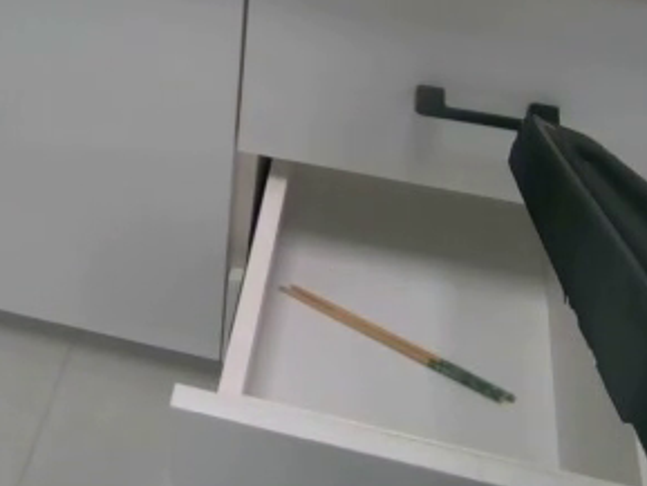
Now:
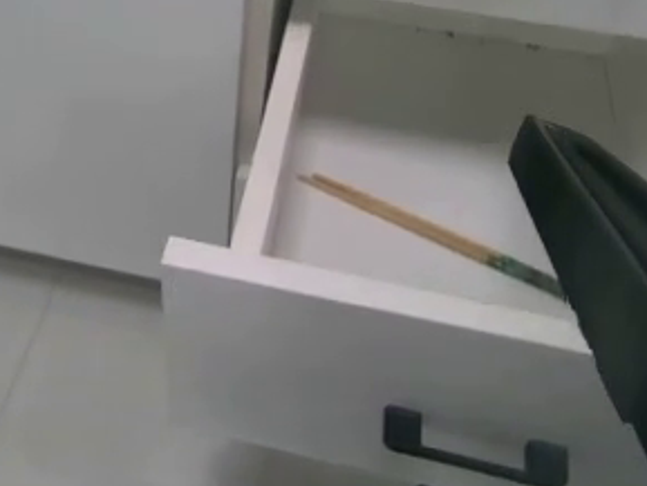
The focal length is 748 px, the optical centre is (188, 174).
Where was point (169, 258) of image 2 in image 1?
[175, 402]
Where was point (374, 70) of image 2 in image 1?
[344, 186]
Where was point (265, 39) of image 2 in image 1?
[250, 187]
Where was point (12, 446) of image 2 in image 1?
out of view
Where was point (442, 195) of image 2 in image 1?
[395, 303]
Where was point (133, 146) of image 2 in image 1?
[142, 252]
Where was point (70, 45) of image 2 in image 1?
[92, 182]
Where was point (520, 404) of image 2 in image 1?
out of view
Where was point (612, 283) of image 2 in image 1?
on the gripper
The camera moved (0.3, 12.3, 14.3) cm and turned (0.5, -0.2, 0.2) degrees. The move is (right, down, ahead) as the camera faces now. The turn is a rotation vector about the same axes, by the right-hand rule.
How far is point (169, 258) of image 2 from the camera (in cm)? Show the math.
Match in image 1: (175, 402)
Lens distortion: small
Corrected for the turn = (175, 402) rotated by (-0.5, 0.2, -0.2) degrees = (178, 409)
Disparity in y = 409 − 258 = 151 px
Pixels from centre = 409 − 174 = 235 px
Depth = (focal length × move down − pixels from centre × move ahead) ÷ disparity = (748 × 12.3 − 235 × 14.3) ÷ 151 = (9200.4 − 3360.5) ÷ 151 = 5839.9 ÷ 151 = 38.7 cm
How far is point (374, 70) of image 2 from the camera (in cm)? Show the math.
Match in image 1: (344, 186)
Lens distortion: small
Corrected for the turn = (344, 186) rotated by (-0.5, 0.2, -0.2) degrees = (347, 192)
Disparity in y = 192 − 70 = 122 px
Pixels from centre = 192 − 174 = 18 px
Depth = (focal length × move down − pixels from centre × move ahead) ÷ disparity = (748 × 12.3 − 18 × 14.3) ÷ 122 = (9200.4 − 257.4) ÷ 122 = 8943 ÷ 122 = 73.3 cm
